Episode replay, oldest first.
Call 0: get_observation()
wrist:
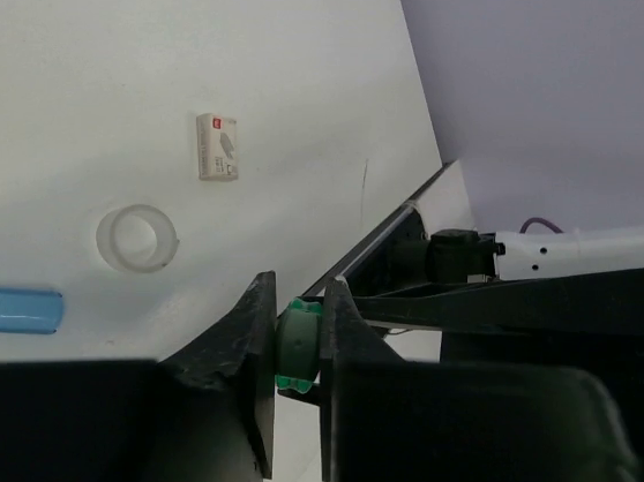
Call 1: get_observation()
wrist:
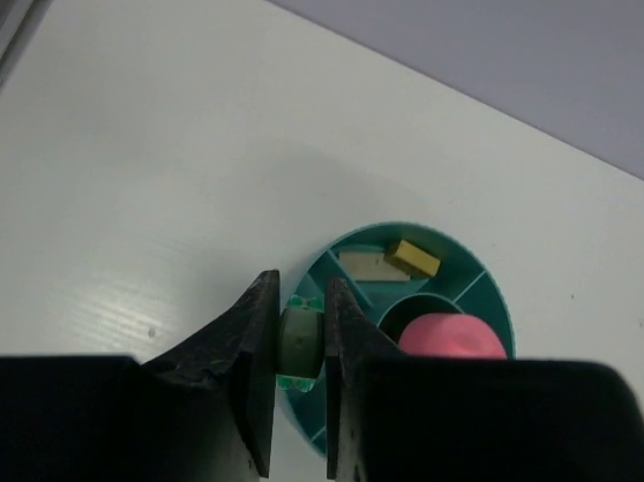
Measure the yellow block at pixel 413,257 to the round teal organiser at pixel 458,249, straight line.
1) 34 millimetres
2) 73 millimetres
1) 34 millimetres
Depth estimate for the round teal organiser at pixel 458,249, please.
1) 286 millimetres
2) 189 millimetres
1) 286 millimetres
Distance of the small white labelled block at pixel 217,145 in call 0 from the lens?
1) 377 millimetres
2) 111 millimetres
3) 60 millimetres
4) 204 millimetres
1) 377 millimetres
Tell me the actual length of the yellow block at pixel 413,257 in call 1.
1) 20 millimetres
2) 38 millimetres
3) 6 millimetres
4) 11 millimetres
2) 38 millimetres
